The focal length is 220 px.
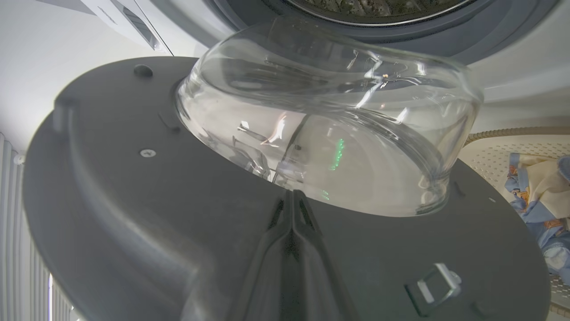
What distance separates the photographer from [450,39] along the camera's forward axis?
25.9cm

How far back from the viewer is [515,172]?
36.3 centimetres

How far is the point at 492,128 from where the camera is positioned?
0.358 m

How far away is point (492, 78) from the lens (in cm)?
25.5

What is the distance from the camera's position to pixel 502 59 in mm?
219

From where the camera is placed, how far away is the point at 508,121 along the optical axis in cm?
32.2

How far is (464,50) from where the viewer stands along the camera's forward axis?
9.33 inches

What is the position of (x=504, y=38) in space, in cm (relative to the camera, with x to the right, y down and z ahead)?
(20.0, -11.1, 18.6)

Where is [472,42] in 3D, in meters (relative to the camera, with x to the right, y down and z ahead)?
(0.199, -0.124, 0.221)

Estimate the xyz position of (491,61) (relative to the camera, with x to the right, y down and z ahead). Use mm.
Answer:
(225, -107, 226)

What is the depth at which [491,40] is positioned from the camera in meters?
0.194

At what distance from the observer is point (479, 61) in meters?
0.232
